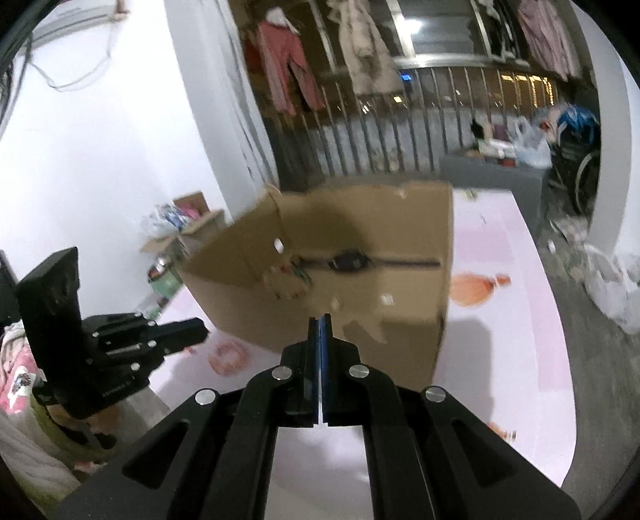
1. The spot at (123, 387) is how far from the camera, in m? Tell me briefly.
The depth is 0.110 m.
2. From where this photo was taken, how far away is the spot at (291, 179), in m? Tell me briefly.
It's about 2.169 m away.
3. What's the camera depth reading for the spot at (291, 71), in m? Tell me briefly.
The camera is 1.579 m from the spot at (291, 71).
